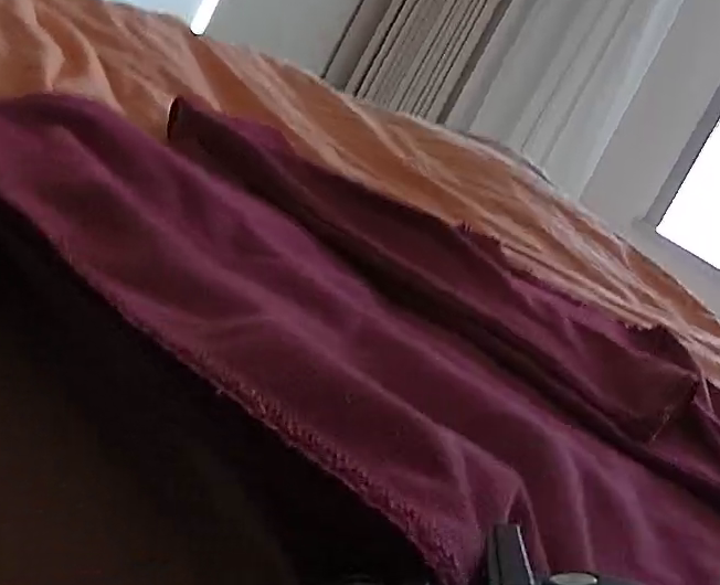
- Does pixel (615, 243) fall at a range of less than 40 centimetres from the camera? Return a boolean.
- false
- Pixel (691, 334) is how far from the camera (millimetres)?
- about 748 millimetres
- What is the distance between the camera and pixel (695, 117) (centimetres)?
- about 272.8 centimetres
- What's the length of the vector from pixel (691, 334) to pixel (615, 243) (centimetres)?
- about 17.3 centimetres
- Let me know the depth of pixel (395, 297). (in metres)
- about 0.460 metres
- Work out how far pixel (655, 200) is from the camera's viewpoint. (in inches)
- about 110.3 inches
